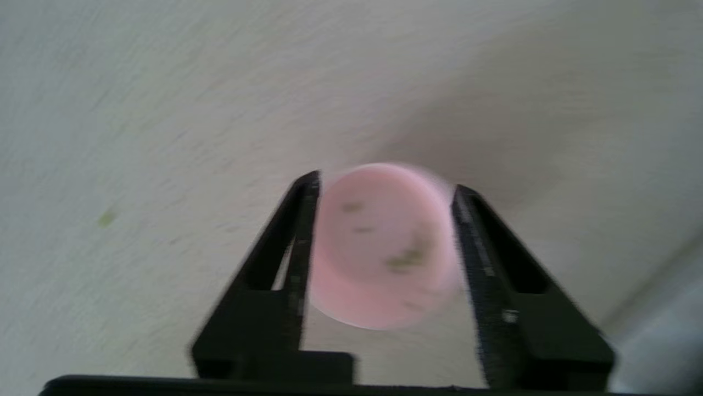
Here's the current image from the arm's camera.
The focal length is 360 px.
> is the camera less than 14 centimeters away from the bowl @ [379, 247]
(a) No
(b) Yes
a
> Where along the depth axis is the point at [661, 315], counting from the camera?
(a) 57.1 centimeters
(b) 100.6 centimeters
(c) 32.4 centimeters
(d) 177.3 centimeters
c
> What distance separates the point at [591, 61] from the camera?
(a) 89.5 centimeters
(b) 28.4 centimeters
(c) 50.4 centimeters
b
